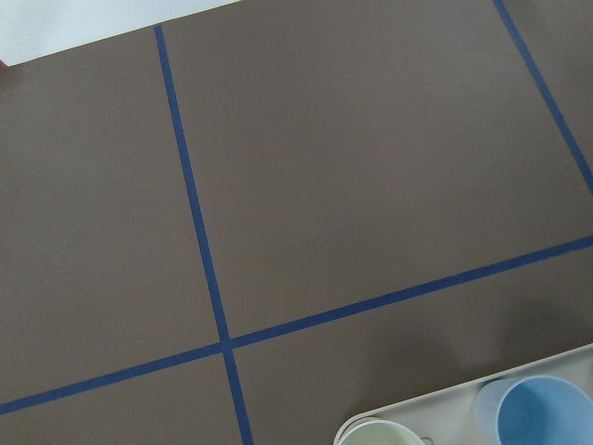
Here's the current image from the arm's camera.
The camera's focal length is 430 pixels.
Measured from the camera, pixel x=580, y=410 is 33.5 cm away.
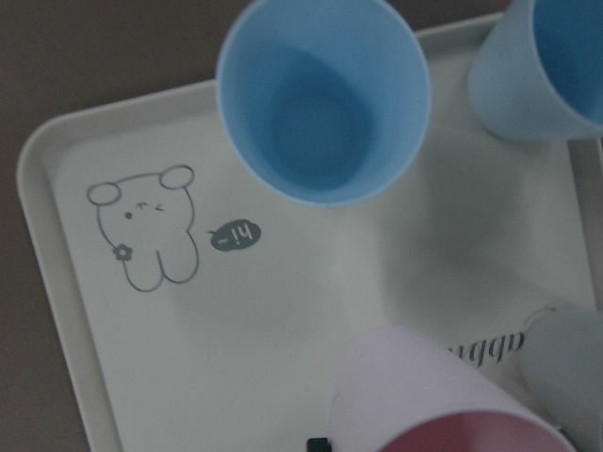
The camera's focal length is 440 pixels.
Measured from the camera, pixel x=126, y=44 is 23.7 cm away.
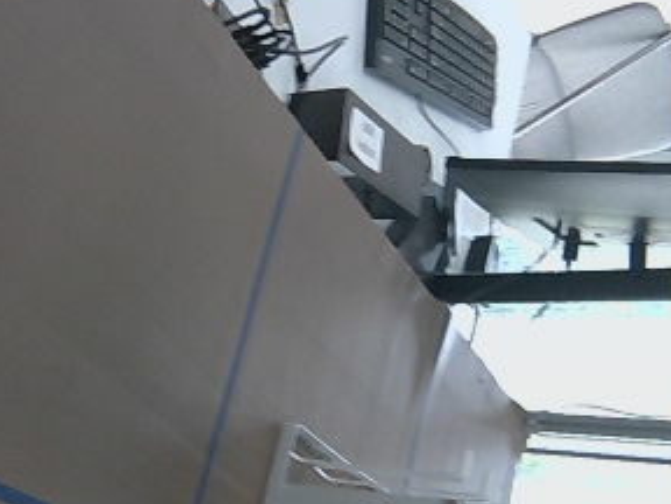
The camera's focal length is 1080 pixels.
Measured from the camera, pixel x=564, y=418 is 155.8 cm away.
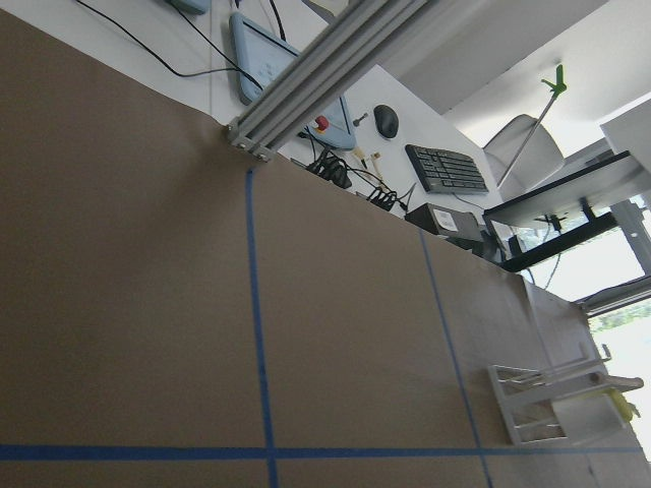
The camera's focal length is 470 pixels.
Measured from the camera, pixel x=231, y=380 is 49.0 cm away.
